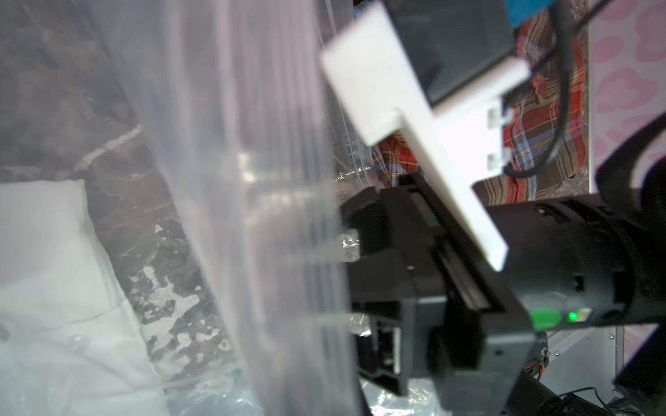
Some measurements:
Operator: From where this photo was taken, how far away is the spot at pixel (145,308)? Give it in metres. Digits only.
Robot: 0.206
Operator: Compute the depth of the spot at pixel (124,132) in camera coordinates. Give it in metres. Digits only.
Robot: 0.181
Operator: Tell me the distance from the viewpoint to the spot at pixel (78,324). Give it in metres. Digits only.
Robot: 0.188
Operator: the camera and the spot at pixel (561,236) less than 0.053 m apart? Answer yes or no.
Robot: No.
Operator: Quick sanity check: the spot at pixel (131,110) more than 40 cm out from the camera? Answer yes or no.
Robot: No.
